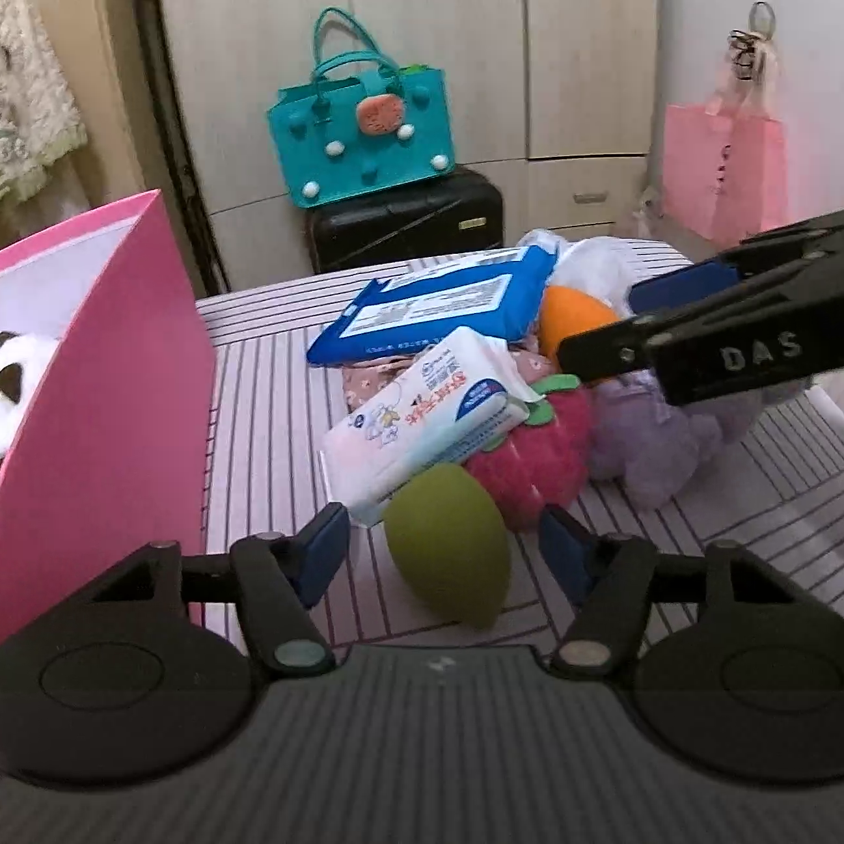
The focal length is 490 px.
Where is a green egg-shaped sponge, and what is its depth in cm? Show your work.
Position in the image: (446, 531)
Edge pixels: (405, 580), (502, 520)
Span in pixels = √((502 − 405)² + (580 − 520)²) = 114 px
True span ≈ 3.8 cm
Depth = focal length × true span / span in pixels = 490 × 3.8 / 114 = 16.3 cm
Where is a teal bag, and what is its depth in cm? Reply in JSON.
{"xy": [370, 131], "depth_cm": 69.2}
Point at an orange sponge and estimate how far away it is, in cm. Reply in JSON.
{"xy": [569, 310], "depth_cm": 21.3}
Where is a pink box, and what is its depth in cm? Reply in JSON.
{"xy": [107, 460], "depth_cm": 11.9}
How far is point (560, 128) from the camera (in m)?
0.954
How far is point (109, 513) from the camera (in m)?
0.113
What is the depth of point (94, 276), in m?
0.211
